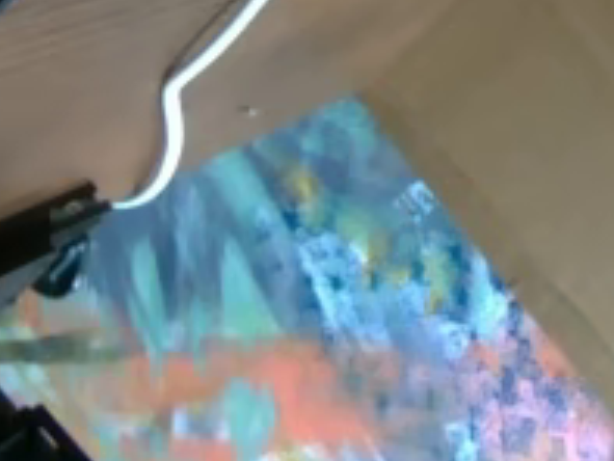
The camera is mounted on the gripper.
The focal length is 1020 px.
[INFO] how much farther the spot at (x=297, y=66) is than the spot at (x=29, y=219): 5.0 inches
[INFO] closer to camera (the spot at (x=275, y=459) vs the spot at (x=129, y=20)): the spot at (x=129, y=20)
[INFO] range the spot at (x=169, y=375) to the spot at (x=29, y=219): 27.9 inches
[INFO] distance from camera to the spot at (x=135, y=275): 49.4 inches
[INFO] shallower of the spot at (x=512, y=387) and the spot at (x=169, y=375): the spot at (x=512, y=387)
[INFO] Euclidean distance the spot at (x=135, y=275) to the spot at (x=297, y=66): 23.0 inches
